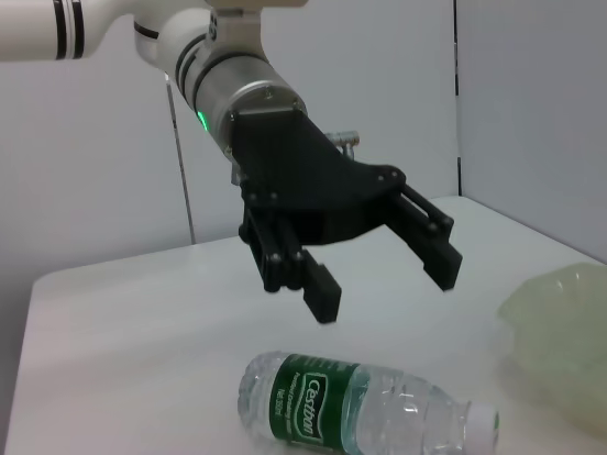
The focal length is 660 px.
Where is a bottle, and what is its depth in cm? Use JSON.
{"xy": [350, 408], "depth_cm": 44.2}
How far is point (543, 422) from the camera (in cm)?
49.0
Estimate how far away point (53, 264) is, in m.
0.86
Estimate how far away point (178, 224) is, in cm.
90.9
